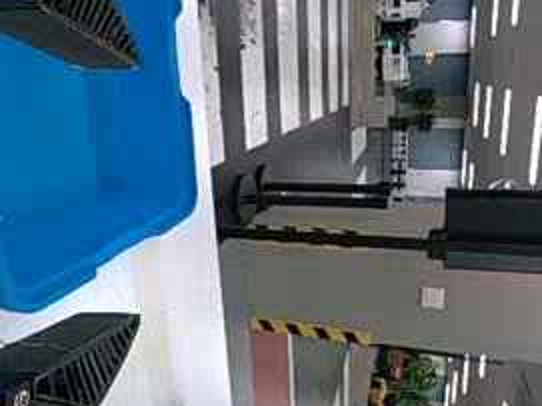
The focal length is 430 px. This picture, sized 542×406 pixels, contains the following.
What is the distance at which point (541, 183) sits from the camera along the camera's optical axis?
17.543ft

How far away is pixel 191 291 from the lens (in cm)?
62.1

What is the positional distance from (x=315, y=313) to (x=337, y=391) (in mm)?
4254

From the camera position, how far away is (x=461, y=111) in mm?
10490

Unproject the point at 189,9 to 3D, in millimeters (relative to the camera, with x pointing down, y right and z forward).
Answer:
(-261, -110, 579)

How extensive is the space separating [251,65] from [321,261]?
52.23 inches

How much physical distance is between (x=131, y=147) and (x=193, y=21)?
23.7 centimetres

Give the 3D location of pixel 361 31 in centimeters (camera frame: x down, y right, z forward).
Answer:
(-280.7, 146.7, 687.3)

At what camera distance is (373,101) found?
7.24 metres

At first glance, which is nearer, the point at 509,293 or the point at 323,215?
the point at 509,293

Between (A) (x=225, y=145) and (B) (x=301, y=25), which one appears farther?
(B) (x=301, y=25)

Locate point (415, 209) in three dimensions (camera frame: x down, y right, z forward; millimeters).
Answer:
(40, 985, 2906)

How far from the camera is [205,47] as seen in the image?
85.73 inches

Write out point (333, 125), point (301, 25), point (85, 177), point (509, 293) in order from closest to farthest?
point (85, 177), point (509, 293), point (301, 25), point (333, 125)

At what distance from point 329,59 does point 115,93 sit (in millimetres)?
4882

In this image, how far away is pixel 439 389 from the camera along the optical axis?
31.186 ft

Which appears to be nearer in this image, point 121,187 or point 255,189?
point 121,187

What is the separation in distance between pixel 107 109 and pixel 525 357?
270.4cm

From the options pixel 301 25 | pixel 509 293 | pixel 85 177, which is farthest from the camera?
pixel 301 25

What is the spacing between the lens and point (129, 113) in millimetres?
441

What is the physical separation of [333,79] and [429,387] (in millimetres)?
7650

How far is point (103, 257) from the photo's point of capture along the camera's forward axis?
1.138ft

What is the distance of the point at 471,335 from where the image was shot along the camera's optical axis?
8.058 ft
